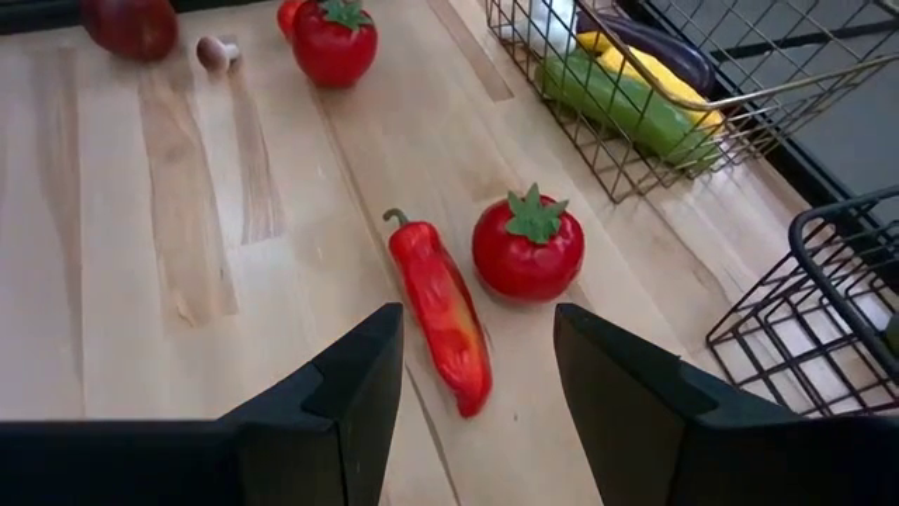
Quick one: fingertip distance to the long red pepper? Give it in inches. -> 6.3 in
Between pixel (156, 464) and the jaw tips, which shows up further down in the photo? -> pixel (156, 464)
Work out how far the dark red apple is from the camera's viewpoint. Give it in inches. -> 14.1 in
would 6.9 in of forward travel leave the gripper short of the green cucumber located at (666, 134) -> yep
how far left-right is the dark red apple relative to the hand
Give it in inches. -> 10.3 in to the left
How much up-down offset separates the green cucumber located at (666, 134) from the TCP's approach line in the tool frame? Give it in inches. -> 0.6 in up
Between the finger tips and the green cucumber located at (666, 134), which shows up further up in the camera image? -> the green cucumber located at (666, 134)
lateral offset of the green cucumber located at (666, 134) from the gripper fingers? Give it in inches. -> 6.4 in to the right
